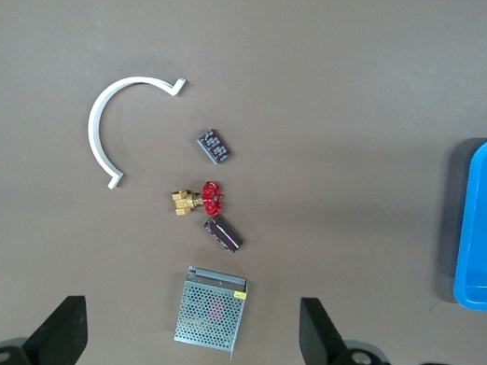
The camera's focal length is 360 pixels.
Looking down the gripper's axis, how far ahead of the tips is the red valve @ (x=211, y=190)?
37.2 centimetres
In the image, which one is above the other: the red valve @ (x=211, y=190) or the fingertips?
The red valve @ (x=211, y=190)
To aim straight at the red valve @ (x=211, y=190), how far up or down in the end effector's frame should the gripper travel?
Up by 1.4 centimetres
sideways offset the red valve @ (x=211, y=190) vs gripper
Right by 0.3 centimetres
